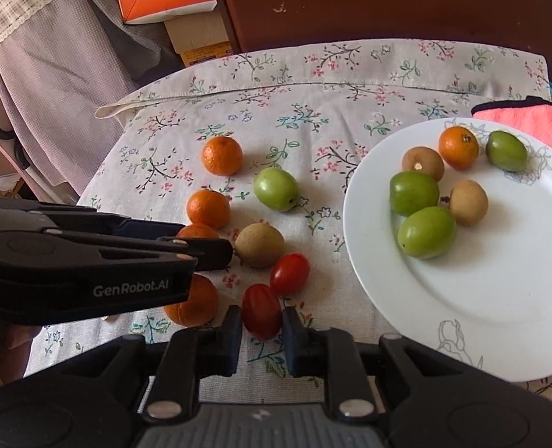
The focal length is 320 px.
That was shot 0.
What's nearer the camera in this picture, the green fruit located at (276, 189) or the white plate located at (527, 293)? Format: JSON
{"value": "white plate"}
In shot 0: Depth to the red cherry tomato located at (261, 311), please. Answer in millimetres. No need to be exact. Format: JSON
{"value_mm": 138}
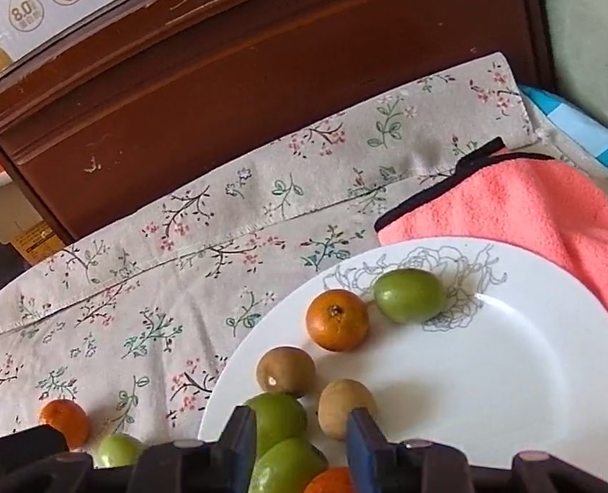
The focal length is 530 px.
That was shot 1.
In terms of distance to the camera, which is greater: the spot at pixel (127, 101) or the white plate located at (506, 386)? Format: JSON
{"value": "spot at pixel (127, 101)"}
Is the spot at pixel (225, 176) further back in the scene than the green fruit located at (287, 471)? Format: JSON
{"value": true}
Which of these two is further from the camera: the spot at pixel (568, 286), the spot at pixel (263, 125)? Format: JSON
{"value": "spot at pixel (263, 125)"}
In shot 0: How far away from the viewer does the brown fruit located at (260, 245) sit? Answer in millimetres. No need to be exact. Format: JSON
{"value_mm": 188}
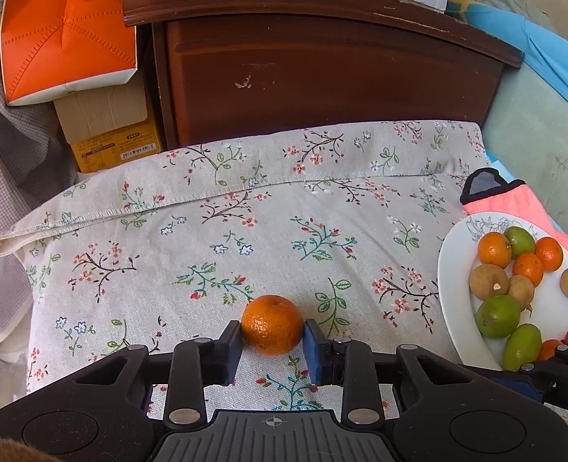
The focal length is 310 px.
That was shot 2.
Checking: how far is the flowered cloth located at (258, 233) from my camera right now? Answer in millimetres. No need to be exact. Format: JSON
{"value_mm": 226}
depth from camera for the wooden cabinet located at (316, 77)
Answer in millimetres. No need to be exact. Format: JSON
{"value_mm": 264}
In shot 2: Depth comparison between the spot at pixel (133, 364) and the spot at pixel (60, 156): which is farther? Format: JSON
{"value": "spot at pixel (60, 156)"}
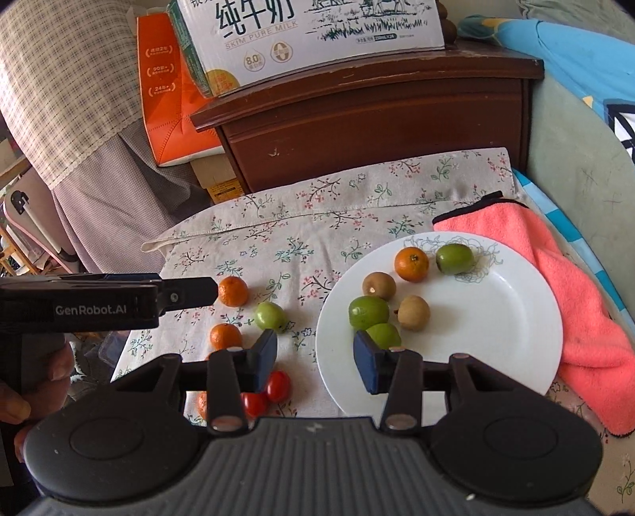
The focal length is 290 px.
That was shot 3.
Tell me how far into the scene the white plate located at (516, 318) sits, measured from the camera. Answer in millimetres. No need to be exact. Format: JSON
{"value_mm": 194}
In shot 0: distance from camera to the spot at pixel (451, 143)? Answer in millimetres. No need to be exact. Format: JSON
{"value_mm": 200}
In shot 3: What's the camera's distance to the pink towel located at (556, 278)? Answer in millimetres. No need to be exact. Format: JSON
{"value_mm": 190}
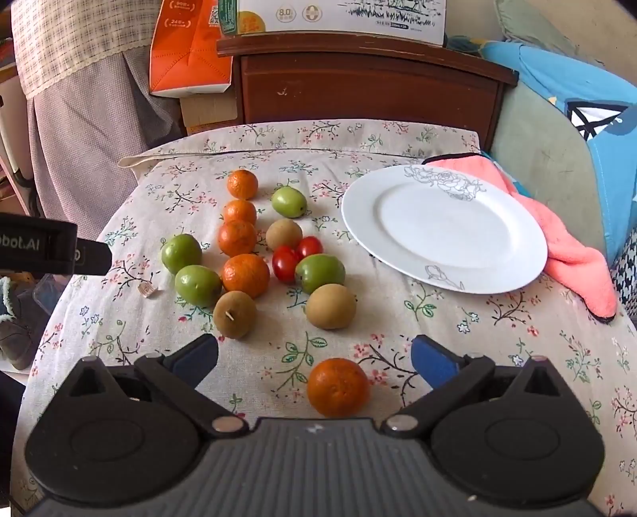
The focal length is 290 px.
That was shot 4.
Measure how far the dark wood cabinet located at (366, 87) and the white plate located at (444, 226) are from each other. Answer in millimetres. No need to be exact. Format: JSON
{"value_mm": 276}
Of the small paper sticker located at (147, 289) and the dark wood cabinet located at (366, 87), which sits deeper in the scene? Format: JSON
{"value": "dark wood cabinet"}
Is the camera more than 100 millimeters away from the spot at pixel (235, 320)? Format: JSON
{"value": true}
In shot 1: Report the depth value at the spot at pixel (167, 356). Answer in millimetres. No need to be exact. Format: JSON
{"value_mm": 326}
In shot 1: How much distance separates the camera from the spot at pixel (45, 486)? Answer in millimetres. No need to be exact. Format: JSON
{"value_mm": 74}
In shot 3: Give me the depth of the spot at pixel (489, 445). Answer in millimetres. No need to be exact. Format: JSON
{"value_mm": 44}
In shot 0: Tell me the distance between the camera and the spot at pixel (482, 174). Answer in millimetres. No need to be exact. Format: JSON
{"value_mm": 203}
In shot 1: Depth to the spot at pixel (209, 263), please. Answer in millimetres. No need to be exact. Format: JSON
{"value_mm": 383}
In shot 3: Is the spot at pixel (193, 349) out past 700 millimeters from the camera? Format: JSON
{"value": false}
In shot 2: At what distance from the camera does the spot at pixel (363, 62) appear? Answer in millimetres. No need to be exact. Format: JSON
{"value_mm": 263}
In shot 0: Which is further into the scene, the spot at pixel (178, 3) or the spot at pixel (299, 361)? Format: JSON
{"value": "spot at pixel (178, 3)"}
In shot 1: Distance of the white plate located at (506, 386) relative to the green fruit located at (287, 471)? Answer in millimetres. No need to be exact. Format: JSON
{"value_mm": 101}
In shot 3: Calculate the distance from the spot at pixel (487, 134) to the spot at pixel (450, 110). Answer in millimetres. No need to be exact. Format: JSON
{"value_mm": 71}
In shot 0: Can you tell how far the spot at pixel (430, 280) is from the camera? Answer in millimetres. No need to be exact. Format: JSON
{"value_mm": 168}
